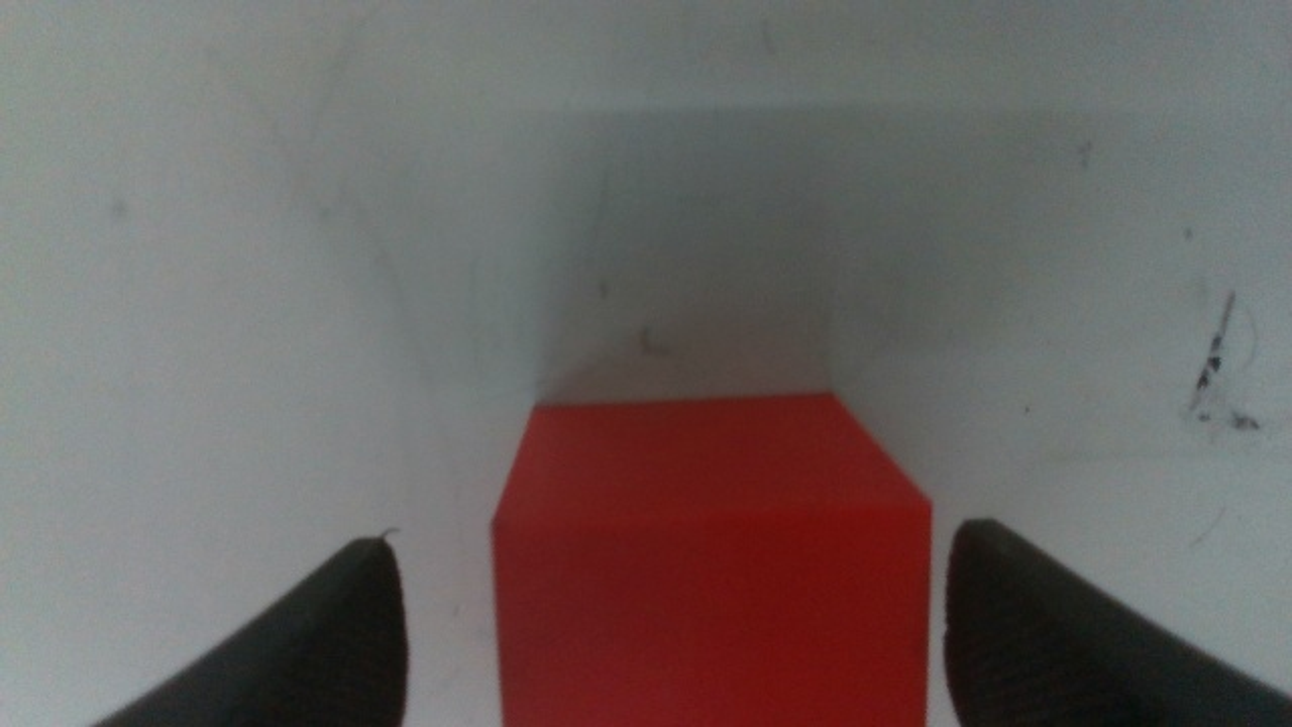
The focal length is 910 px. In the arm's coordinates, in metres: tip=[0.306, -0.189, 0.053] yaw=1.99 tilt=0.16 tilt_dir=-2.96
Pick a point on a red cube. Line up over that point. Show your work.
Red cube: at (711, 556)
Spot straight below the gripper: (684, 587)
Offset right in the image ≈ 0.002 m
Offset up in the image ≈ 0.010 m
Image right, in the arm's axes = (cos(yaw), sin(yaw)) = (cos(1.99), sin(1.99)) = (-0.407, 0.913)
Image up, in the arm's axes = (-sin(yaw), cos(yaw)) = (-0.913, -0.407)
Move = offset right × image right + offset up × image up = 0.002 × (-0.407, 0.913) + 0.010 × (-0.913, -0.407) = (-0.010, -0.002) m
Goal = tip + move = (0.306, -0.189) + (-0.010, -0.002) = (0.296, -0.191) m
Length of the move = √((-0.010)² + (-0.002)²) = 0.010 m
Lined up before moving (within 0.02 m)? 0.010 < 0.02, so yes
